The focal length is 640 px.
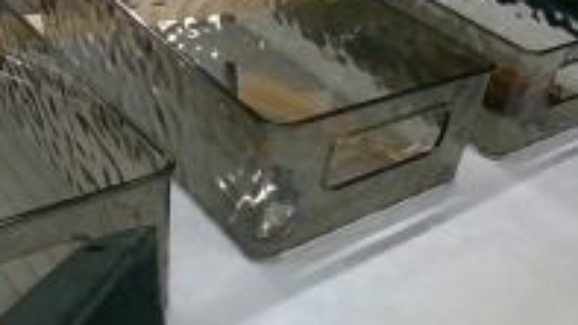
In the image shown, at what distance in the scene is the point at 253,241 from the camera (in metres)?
0.300

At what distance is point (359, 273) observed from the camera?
0.306 m

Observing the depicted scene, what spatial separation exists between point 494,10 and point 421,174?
26.6cm

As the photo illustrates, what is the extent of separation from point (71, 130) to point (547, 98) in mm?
286

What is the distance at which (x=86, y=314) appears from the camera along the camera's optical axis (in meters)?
0.069

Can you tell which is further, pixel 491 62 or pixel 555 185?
pixel 555 185

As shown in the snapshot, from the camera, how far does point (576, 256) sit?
1.099 ft

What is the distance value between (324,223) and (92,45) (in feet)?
0.586

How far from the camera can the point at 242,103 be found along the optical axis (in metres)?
0.272

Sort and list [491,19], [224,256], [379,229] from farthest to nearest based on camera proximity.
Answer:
[491,19] > [379,229] > [224,256]

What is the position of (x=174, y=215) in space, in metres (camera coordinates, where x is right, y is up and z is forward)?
(-0.057, -0.027, 0.328)

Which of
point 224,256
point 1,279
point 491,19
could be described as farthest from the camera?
point 491,19

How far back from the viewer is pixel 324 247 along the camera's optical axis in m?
0.320

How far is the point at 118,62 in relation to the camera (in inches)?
14.35

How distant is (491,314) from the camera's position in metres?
0.292

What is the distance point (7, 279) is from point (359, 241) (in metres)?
0.163

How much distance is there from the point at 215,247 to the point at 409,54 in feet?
0.565

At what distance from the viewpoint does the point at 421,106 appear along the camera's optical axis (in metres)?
0.313

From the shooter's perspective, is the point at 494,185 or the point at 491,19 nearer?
the point at 494,185

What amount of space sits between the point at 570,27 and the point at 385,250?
0.951ft

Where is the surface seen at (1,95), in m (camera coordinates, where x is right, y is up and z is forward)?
(-0.161, 0.037, 0.379)

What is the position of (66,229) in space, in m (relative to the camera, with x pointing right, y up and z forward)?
(-0.072, -0.022, 0.213)

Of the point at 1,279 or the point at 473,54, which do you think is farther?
the point at 473,54
